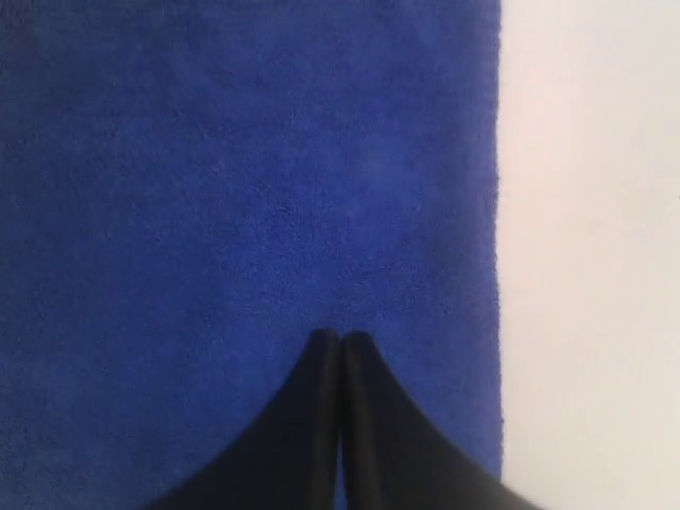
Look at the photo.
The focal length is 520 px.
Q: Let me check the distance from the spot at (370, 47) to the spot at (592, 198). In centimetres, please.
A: I get 8.9 centimetres.
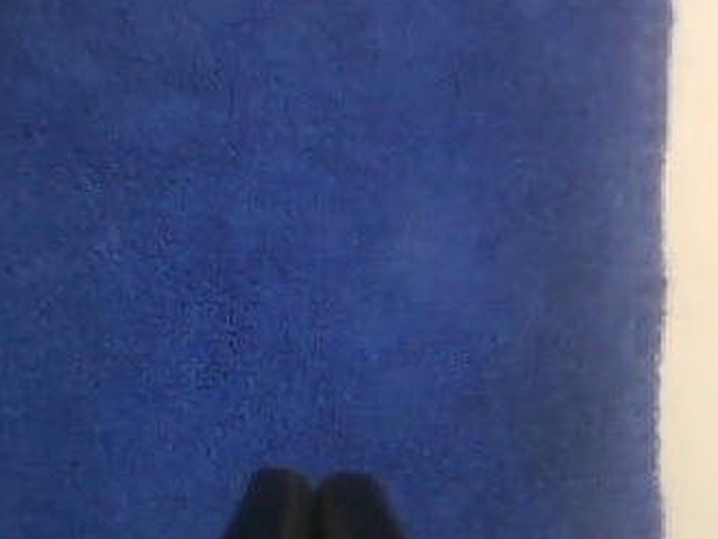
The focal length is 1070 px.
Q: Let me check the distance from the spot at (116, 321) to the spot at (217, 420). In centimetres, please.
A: I get 2.3 centimetres.
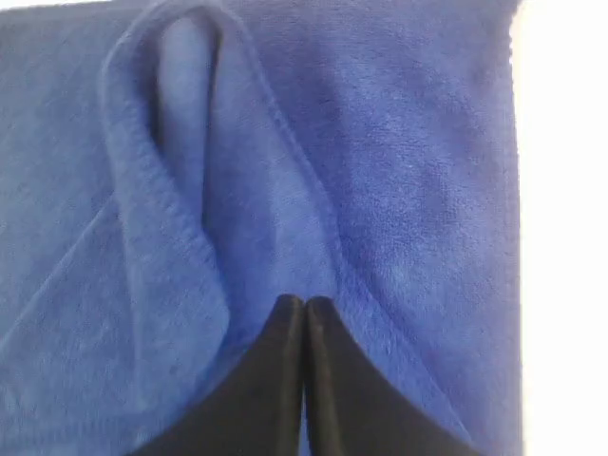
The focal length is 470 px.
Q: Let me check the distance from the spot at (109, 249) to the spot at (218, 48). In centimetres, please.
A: I get 9.7 centimetres.
